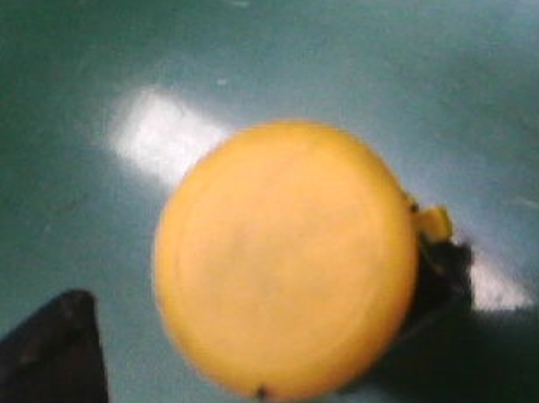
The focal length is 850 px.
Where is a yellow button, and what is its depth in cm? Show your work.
Location: (286, 237)
Opposite edges: (286, 122), (286, 400)
Span in pixels = 400 - 122 = 278 px
Physical span ≈ 3.9 cm
Distance from the camera = focal length × physical span / span in pixels = 850 × 3.9 / 278 = 11.9 cm
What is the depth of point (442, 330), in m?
0.18
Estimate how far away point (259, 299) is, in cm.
11.7
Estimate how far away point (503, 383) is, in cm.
17.7
